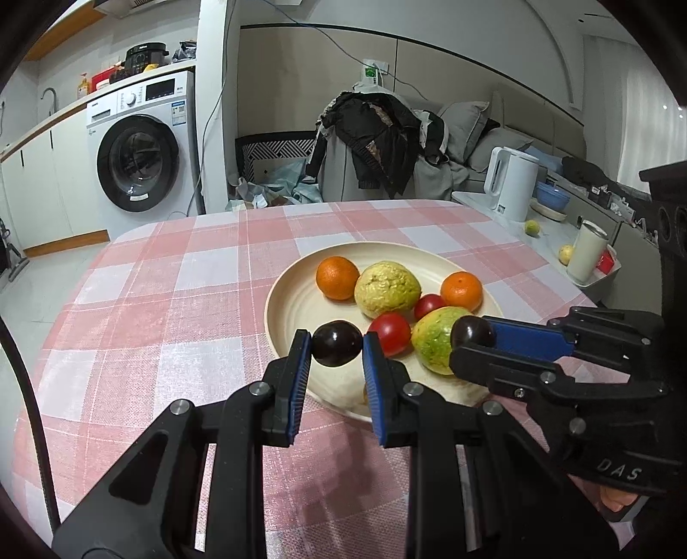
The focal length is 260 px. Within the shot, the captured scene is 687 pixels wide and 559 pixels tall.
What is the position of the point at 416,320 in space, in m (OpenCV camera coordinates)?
(0.065, 0.042, 0.207)

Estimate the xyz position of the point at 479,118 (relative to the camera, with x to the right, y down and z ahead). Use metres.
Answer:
(0.837, -0.894, 1.205)

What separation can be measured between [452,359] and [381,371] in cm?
4.7

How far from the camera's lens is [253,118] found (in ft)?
4.941

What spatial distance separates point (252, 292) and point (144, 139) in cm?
141.8

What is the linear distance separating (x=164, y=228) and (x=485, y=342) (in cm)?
44.9

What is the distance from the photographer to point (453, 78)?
1.538 metres

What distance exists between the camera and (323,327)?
0.406 feet

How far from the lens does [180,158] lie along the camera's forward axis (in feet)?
3.345

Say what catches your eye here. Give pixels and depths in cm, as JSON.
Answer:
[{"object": "dark plum", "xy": [337, 343], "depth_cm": 11.8}, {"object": "washing machine", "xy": [142, 151], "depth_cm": 105.4}]

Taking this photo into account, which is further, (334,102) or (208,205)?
(208,205)

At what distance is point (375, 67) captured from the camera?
1.418 m

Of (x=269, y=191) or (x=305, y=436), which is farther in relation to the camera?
(x=269, y=191)

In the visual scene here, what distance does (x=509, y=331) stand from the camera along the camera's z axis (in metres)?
0.120

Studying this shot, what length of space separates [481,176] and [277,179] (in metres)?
1.287

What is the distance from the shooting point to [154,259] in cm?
29.0

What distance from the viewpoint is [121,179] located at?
990mm
